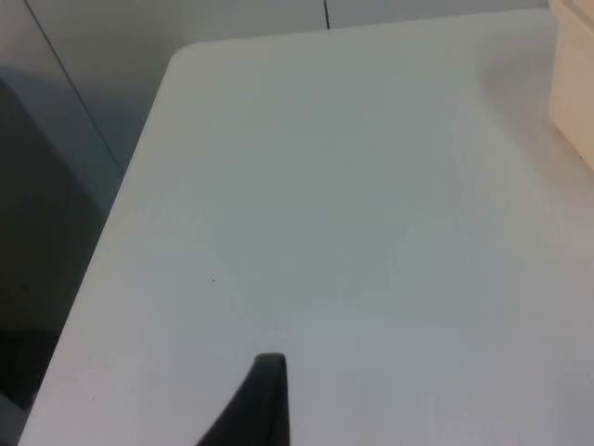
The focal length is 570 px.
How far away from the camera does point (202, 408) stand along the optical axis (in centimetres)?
41.9

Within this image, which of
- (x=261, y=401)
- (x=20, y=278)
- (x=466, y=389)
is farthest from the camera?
(x=20, y=278)

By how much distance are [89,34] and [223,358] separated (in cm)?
56.3

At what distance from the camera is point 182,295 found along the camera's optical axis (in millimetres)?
494

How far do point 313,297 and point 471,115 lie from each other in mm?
275

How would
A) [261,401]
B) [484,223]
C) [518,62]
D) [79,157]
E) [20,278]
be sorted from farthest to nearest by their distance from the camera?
1. [20,278]
2. [79,157]
3. [518,62]
4. [484,223]
5. [261,401]

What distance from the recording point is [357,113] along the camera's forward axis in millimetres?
630

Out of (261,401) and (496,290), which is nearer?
(261,401)

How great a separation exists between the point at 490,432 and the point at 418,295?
11.8 cm

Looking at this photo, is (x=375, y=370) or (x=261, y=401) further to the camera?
(x=375, y=370)

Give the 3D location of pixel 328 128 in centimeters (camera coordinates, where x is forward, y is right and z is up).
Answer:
(62.1, 3.0, 11.4)

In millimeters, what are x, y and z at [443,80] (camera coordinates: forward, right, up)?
(648, 161, 173)

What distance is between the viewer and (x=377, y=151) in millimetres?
582

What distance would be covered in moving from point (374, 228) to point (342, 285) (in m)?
0.07

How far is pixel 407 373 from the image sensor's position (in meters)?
0.41

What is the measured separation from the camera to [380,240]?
1.648ft

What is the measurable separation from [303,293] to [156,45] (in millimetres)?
496

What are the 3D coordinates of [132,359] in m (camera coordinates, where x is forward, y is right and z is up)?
(0.458, -0.135, -0.101)

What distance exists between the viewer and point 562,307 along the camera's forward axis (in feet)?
1.42

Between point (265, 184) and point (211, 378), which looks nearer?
point (211, 378)

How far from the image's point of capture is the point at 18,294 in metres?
1.25

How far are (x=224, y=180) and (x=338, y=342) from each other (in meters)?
0.23

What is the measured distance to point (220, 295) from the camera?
1.601 feet
